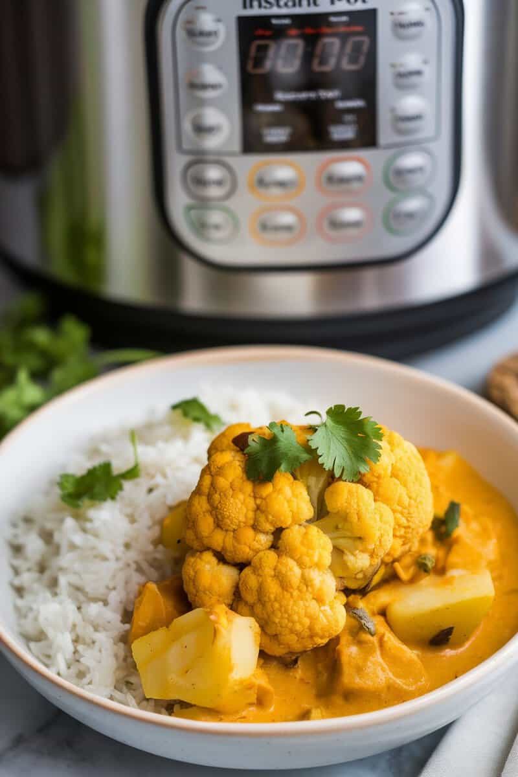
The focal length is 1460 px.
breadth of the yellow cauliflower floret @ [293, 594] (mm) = 34
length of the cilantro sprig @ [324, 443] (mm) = 46
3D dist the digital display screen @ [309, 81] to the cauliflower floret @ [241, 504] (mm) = 196
